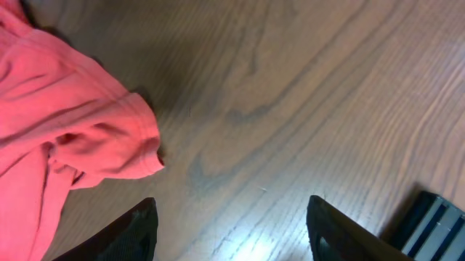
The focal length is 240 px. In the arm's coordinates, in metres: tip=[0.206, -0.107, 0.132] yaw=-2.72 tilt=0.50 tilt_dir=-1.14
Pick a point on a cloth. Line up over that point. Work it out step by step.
Cloth: pixel (80, 135)
Spot straight below the gripper: (231, 174)
Error right in the image ≈ -0.144 m
Error up in the image ≈ 0.038 m
Image right, in the arm's axes = (cos(yaw), sin(yaw)) = (cos(-2.72), sin(-2.72)) = (-0.912, -0.409)
Image up, in the arm's axes = (-sin(yaw), cos(yaw)) = (0.409, -0.912)
Move = error right · image right + error up · image up = -0.144 · (-0.912, -0.409) + 0.038 · (0.409, -0.912) = (0.147, 0.024) m
New position = tip + move = (0.206, -0.107) + (0.147, 0.024) = (0.353, -0.083) m
Length of the move = √(0.147² + 0.024²) = 0.149 m
Lined up already (within 0.02 m)? 0.149 ≥ 0.02, so no
